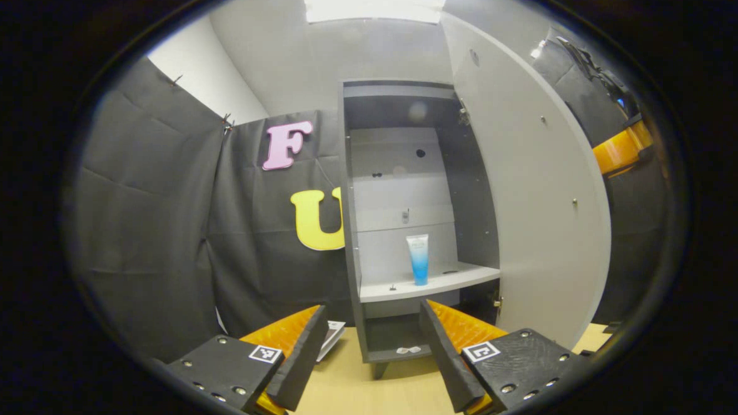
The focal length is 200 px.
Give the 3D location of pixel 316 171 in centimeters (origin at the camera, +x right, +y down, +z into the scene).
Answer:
(-27.1, -21.0, 98.4)

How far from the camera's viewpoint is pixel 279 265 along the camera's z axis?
839 mm

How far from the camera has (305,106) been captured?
2.263 meters

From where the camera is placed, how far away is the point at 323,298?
809mm

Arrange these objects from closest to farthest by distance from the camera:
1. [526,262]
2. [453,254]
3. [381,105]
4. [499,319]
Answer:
[526,262]
[499,319]
[381,105]
[453,254]

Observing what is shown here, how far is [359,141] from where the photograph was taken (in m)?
0.806

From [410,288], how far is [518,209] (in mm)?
321

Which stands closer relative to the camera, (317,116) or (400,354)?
(400,354)

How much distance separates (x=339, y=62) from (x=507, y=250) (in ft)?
7.663

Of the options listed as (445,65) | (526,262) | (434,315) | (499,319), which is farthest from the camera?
(445,65)

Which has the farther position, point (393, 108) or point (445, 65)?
point (445, 65)

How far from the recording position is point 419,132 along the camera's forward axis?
81.7 centimetres

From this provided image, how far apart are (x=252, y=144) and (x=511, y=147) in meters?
1.235

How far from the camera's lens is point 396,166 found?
2.558 ft

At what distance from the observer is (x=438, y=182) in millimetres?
763

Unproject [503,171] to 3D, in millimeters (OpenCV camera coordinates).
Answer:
(310, -95, 380)

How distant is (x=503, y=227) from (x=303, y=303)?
87.8 cm

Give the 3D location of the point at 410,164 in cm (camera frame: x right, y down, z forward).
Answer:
(16.9, -20.1, 78.2)

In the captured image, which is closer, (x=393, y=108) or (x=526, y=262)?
(x=526, y=262)

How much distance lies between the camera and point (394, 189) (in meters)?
0.757

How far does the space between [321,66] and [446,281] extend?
239.9 centimetres

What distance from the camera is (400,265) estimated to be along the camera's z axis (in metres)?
0.693

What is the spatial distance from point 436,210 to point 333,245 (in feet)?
1.523
